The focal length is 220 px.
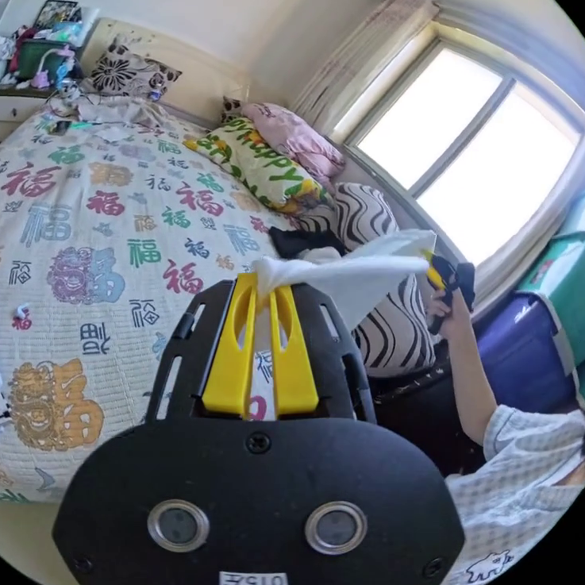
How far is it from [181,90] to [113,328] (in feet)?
5.990

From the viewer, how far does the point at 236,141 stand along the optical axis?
1.160 m

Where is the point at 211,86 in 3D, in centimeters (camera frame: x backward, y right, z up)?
(-120.1, -59.6, 162.8)

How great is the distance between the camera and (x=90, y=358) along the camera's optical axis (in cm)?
28.6

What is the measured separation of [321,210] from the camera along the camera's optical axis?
1239mm

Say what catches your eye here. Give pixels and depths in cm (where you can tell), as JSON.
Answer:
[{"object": "bed", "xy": [78, 228], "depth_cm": 37.2}, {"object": "curtained window", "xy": [471, 149]}]

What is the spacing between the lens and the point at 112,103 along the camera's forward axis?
673 millimetres

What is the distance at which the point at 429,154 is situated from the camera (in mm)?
1188

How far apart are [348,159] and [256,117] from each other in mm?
697

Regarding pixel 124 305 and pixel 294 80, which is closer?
pixel 124 305

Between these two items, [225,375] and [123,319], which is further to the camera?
[123,319]

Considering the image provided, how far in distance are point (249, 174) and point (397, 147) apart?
1124mm

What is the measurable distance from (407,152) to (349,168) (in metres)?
0.472

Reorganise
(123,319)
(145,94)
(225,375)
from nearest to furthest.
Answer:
(225,375) < (123,319) < (145,94)

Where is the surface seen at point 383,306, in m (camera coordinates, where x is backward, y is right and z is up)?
(-0.759, 0.322, -0.054)

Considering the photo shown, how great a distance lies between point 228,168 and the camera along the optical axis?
111.6 centimetres

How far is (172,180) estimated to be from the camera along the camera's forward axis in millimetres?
735

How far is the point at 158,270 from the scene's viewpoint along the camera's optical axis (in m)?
0.486
